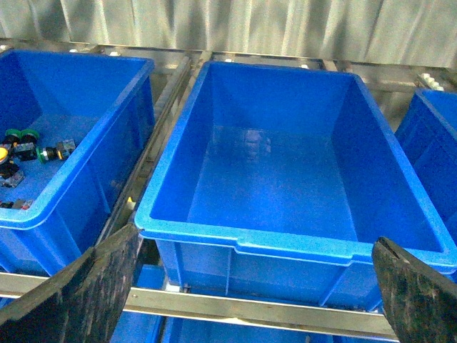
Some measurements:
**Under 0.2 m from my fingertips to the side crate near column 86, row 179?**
no

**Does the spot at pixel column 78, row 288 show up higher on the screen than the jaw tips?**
no

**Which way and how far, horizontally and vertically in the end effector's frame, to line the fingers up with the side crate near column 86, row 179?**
left: 0.219 m, then down: 0.146 m

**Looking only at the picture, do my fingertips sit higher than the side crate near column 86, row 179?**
no

